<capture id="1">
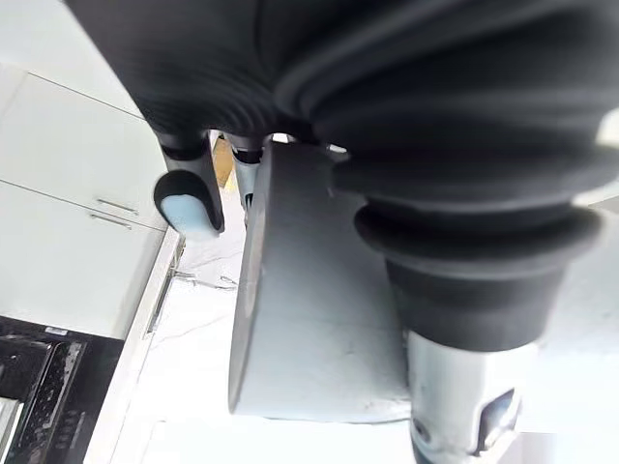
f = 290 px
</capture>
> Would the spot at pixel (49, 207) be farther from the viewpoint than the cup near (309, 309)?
yes
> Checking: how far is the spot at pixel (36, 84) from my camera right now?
Around 1.021 m.
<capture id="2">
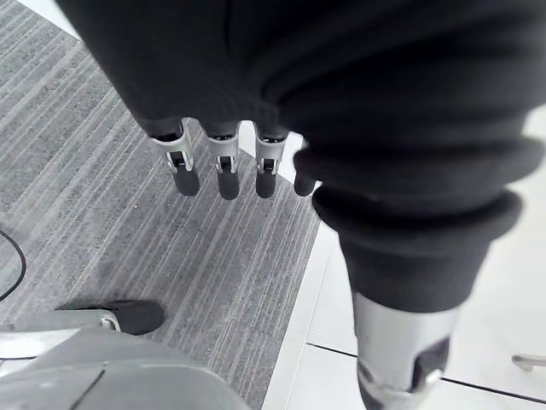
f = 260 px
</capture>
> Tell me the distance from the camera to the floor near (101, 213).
I'd say 0.525 m.
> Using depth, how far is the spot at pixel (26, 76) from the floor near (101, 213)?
Roughly 0.317 m in a straight line.
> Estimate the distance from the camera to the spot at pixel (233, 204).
Looks like 0.657 m.
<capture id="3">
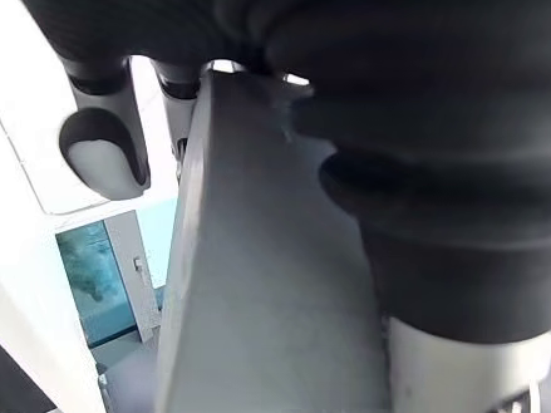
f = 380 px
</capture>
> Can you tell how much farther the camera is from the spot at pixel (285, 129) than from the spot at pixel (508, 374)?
Looks like 0.023 m.
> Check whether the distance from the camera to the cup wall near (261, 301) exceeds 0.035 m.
yes
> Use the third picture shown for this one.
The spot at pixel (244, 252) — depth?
Roughly 0.080 m.
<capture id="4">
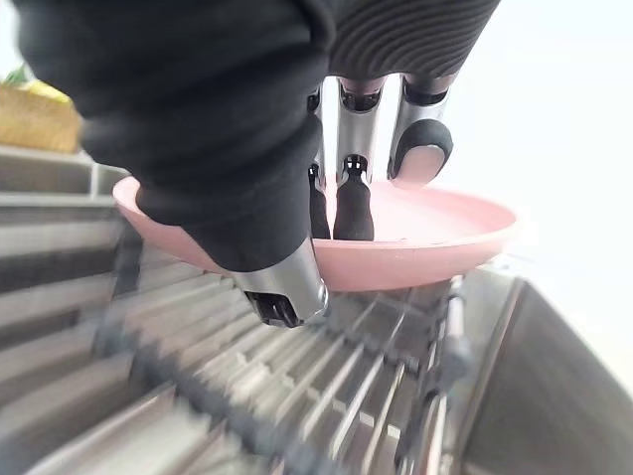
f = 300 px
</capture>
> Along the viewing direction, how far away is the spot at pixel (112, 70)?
Its depth is about 0.041 m.
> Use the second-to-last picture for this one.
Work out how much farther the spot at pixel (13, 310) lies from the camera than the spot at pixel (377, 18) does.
Something like 0.346 m.
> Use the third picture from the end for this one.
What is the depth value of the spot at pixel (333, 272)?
About 0.679 m.
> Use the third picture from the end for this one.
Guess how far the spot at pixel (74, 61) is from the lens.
Maybe 0.563 m.
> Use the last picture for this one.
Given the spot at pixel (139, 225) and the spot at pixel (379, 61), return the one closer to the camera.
That's the spot at pixel (379, 61).
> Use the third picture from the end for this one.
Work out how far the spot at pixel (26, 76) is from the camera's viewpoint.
0.514 m, roughly.
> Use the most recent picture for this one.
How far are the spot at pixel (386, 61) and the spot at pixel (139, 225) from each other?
About 0.100 m.
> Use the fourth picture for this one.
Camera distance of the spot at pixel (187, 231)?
Its depth is about 0.064 m.
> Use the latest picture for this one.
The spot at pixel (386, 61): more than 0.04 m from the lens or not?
yes
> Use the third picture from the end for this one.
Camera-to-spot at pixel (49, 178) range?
Maybe 0.498 m.
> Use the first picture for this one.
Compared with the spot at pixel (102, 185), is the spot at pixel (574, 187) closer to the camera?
yes
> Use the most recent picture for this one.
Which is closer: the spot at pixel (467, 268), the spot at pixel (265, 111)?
Closer: the spot at pixel (265, 111)
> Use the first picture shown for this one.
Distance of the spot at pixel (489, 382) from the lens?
0.063 m from the camera.
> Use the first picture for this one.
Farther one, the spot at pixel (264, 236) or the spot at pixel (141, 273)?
The farther one is the spot at pixel (141, 273).
